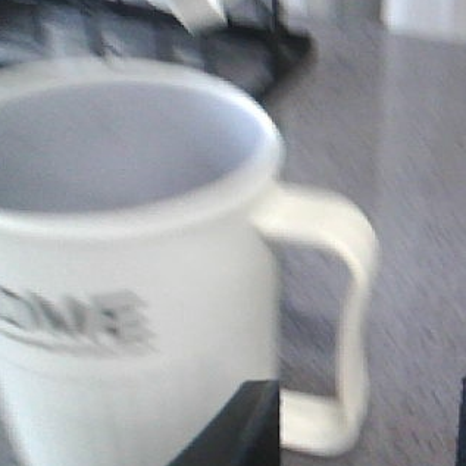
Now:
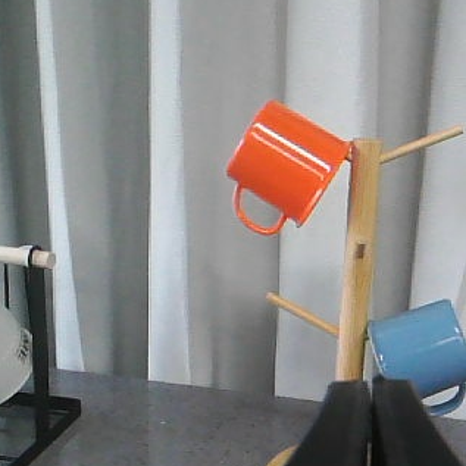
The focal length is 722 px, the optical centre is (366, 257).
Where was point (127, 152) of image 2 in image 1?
out of view
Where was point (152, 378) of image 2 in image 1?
[393, 26]
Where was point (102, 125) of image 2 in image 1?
out of view
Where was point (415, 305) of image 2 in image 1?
out of view
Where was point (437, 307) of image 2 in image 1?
out of view
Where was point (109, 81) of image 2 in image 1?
out of view
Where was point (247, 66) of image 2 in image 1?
out of view
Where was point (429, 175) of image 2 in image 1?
out of view
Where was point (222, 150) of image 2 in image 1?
out of view
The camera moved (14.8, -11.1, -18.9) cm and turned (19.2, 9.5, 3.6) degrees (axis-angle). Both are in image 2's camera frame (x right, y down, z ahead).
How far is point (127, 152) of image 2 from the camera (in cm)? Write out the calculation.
In image 1: out of view, so can't triangulate
Depth by eye ≈ 73.9 cm
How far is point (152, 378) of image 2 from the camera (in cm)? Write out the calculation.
In image 1: (393, 26)
Lens distortion: small
Without the rotation = (393, 26) rotated by (-19.2, -9.5, -3.6) degrees = (267, 277)
Parallax in x = 267 - 152 = 115 px
Pixels from centre = 267 - 366 = -99 px
Depth = (focal length * move right - pixels from centre * move ahead) / parallax = (722 * 14.8 - (-99) * (-18.9)) / 115 = (10685.6 - 1871.1) / 115 = 8814.5 / 115 = 76.6 cm
